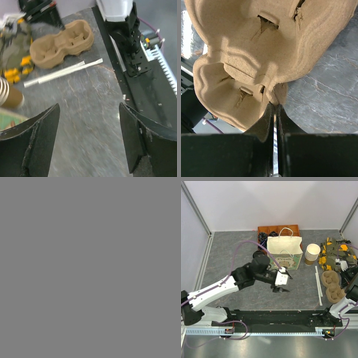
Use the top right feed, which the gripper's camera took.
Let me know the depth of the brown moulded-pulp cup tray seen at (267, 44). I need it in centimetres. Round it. 13 centimetres
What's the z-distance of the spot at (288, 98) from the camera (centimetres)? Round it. 23 centimetres
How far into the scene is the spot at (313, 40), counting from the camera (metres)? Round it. 0.09 metres
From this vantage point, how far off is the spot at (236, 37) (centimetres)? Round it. 12 centimetres
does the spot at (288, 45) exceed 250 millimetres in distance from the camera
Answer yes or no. no
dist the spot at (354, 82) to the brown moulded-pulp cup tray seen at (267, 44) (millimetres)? 121 millimetres
